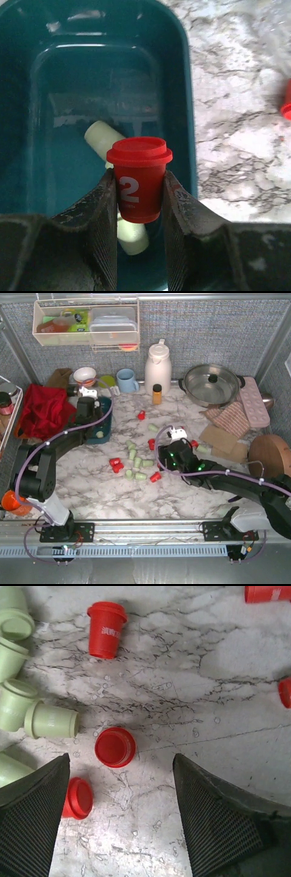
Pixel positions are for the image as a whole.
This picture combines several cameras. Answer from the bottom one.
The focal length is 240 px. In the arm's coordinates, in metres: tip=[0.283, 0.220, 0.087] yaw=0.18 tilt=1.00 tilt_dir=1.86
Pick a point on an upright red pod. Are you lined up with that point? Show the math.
Upright red pod: pixel (115, 747)
Spot straight below the gripper: (126, 761)
Error right in the image ≈ -0.006 m
Error up in the image ≈ 0.010 m
Image right, in the arm's axes = (cos(yaw), sin(yaw)) = (cos(0.18), sin(0.18)) = (0.984, 0.179)
Image up, in the arm's axes = (-sin(yaw), cos(yaw)) = (-0.179, 0.984)
Move = error right × image right + error up × image up = -0.006 × (0.984, 0.179) + 0.010 × (-0.179, 0.984) = (-0.008, 0.009) m
New position = tip + move = (0.283, 0.220) + (-0.008, 0.009) = (0.275, 0.229) m
Distance to move = √((-0.008)² + 0.009²) = 0.012 m
Lined up (within 0.02 m)? 0.012 < 0.02, so yes
